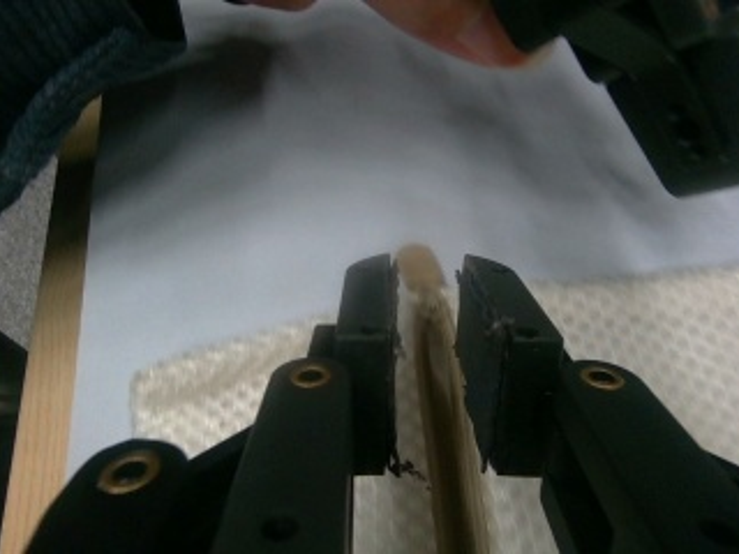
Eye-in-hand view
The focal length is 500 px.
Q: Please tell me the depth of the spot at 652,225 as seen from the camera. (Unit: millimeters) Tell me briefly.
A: Roughly 146mm.
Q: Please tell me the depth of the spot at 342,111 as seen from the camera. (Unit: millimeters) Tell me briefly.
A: Roughly 170mm.
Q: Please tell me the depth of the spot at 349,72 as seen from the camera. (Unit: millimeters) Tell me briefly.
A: Roughly 178mm.
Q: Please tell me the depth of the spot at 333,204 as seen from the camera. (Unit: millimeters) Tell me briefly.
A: Roughly 155mm.
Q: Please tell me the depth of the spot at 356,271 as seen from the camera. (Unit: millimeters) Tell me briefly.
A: Roughly 95mm.
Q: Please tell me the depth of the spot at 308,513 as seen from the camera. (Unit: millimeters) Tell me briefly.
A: Roughly 49mm.
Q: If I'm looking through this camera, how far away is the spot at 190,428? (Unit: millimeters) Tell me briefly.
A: Depth: 123mm.
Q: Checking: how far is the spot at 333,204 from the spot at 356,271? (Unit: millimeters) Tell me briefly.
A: Best guess: 64mm.
